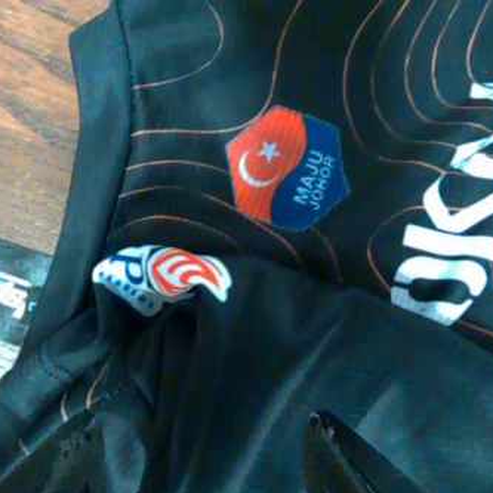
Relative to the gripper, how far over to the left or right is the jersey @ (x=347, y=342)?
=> 0.042 m right.
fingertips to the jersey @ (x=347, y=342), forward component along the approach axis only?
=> 0.044 m.
